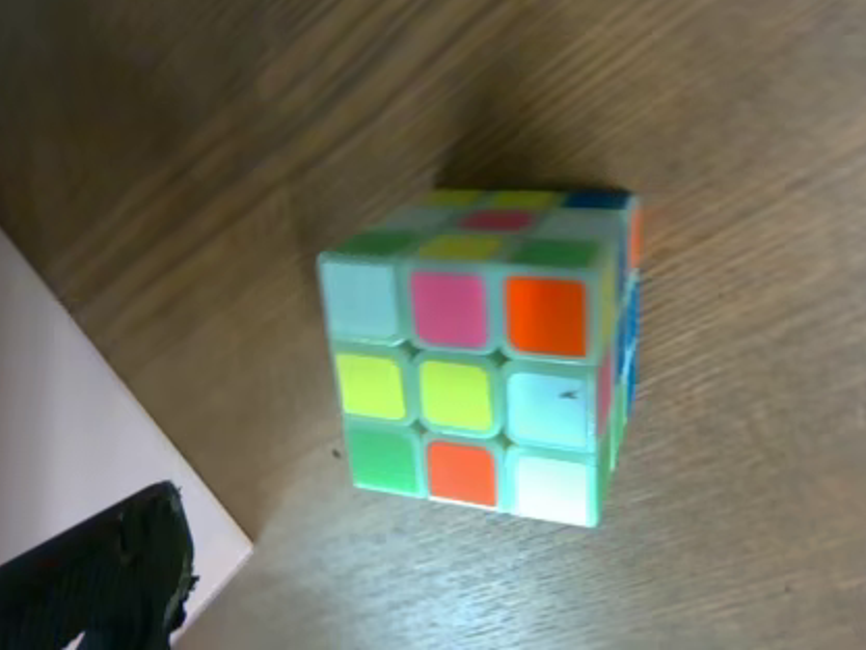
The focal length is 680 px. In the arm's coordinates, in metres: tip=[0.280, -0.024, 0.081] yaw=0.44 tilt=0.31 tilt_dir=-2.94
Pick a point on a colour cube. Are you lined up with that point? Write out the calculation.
Colour cube: at (480, 293)
Spot straight below the gripper: (568, 399)
Gap right in the image ≈ -0.017 m
Gap up in the image ≈ 0.019 m
Image right, in the arm's axes = (cos(yaw), sin(yaw)) = (cos(0.44), sin(0.44)) = (0.905, 0.426)
Image up, in the arm's axes = (-sin(yaw), cos(yaw)) = (-0.426, 0.905)
Move = gap right × image right + gap up × image up = -0.017 × (0.905, 0.426) + 0.019 × (-0.426, 0.905) = (-0.023, 0.010) m
New position = tip + move = (0.280, -0.024) + (-0.023, 0.010) = (0.257, -0.014) m
Length of the move = √((-0.023)² + 0.010²) = 0.025 m
Lined up (within 0.02 m)? 0.025 ≥ 0.02, so no
